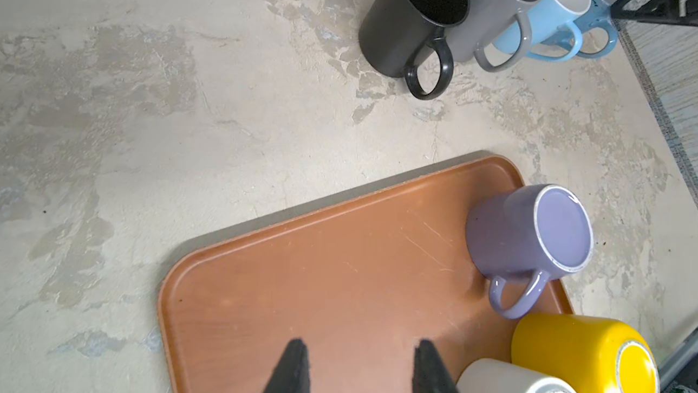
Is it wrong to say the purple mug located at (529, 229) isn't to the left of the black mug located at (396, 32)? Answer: no
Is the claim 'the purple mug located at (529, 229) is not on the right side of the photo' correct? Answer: no
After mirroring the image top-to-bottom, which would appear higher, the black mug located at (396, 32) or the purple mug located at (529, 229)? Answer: the purple mug
